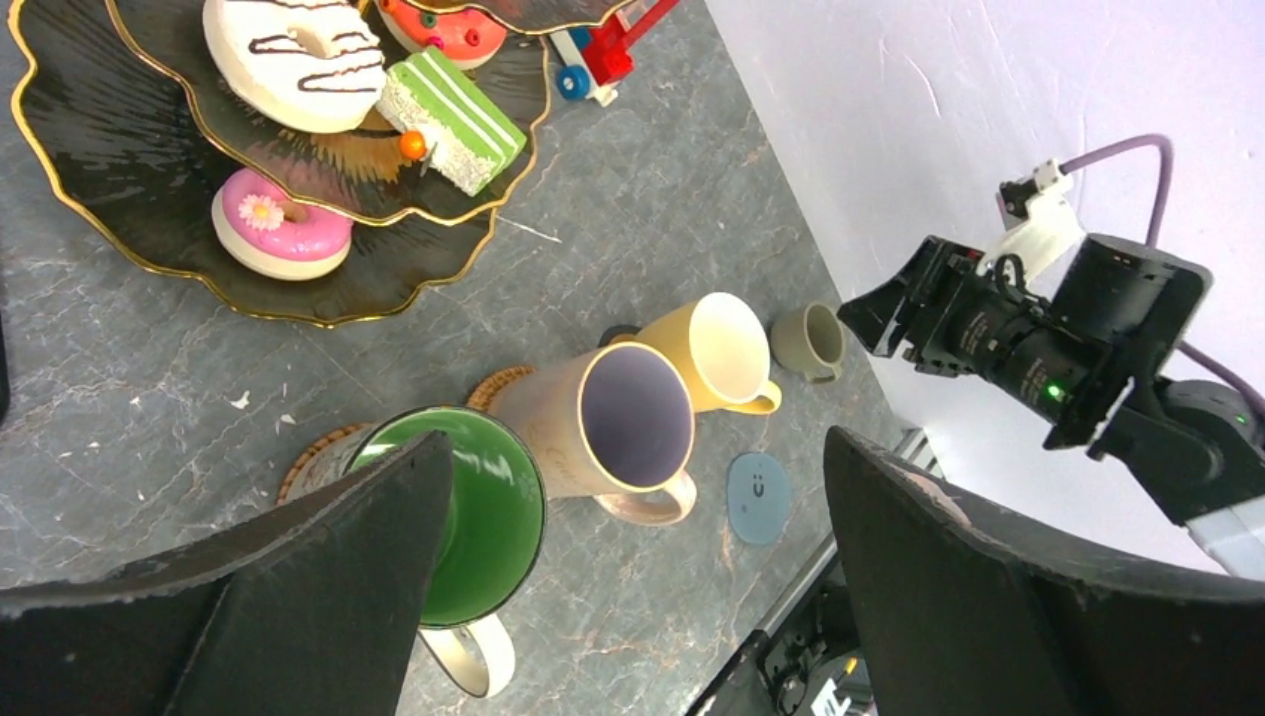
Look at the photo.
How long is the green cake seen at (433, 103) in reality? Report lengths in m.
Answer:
about 0.067 m
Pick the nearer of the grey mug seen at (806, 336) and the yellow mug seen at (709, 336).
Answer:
the yellow mug
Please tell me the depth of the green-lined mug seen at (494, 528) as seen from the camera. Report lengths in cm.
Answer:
about 33.5 cm
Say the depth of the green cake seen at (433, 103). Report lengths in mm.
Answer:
about 301 mm
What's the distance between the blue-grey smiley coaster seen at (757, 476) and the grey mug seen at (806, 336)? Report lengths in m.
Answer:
about 0.149 m
